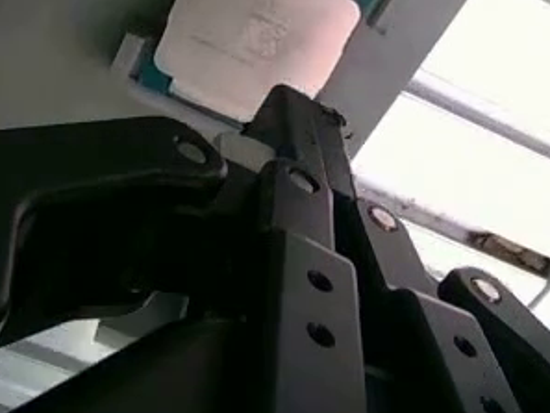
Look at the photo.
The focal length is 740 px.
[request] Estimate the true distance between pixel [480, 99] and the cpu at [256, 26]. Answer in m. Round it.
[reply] 0.07m or so.
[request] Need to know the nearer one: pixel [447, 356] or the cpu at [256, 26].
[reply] Pixel [447, 356] is closer to the camera.
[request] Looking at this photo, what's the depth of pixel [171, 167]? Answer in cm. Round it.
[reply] I'd estimate 11cm.
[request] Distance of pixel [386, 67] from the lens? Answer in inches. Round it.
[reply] I'd estimate 8in.
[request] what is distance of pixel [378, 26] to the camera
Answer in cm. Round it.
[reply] Maybe 18cm.
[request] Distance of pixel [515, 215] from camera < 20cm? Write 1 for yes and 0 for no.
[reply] 0
